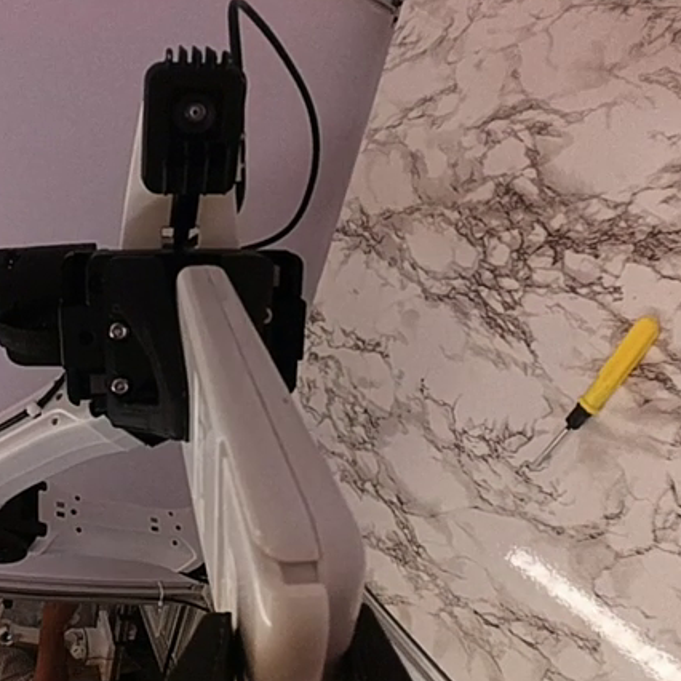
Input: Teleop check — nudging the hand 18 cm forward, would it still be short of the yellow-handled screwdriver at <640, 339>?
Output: Yes.
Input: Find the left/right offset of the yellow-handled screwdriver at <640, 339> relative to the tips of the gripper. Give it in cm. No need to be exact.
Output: Right 25 cm.
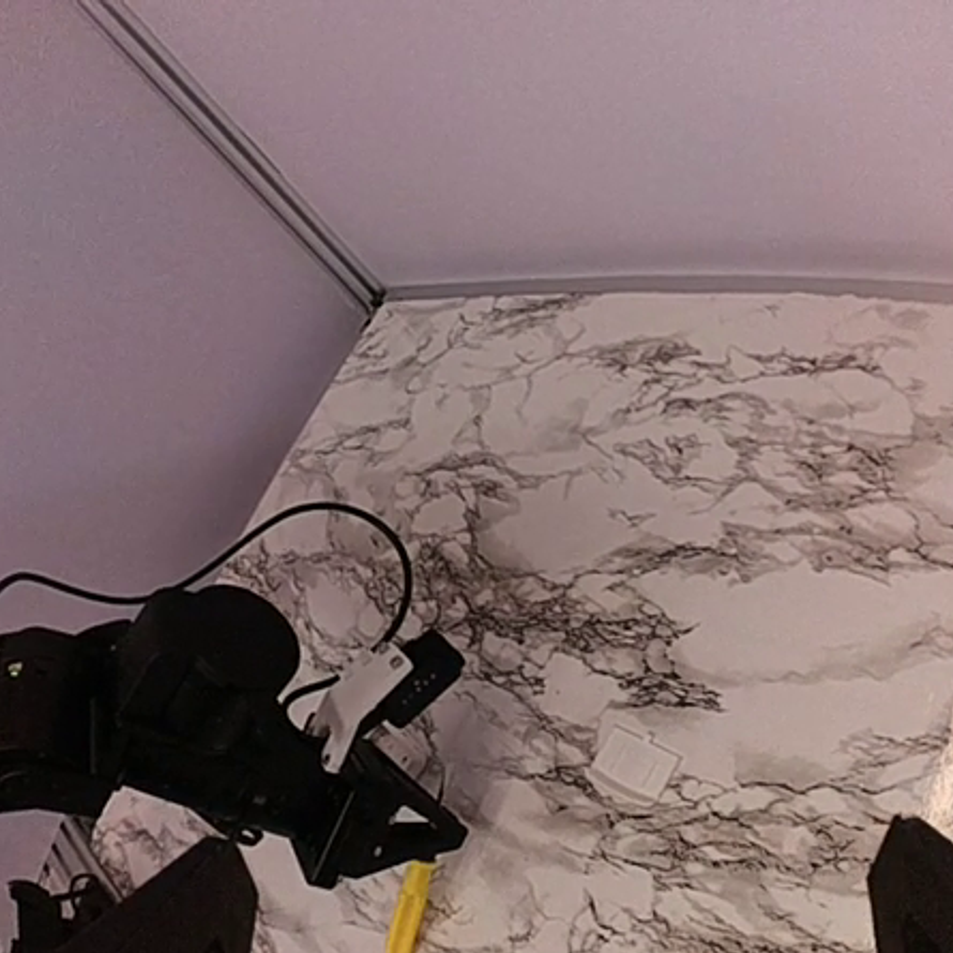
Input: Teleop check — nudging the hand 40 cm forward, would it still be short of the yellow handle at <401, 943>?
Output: No.
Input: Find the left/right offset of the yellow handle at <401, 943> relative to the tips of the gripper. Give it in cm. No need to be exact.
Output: Left 9 cm.
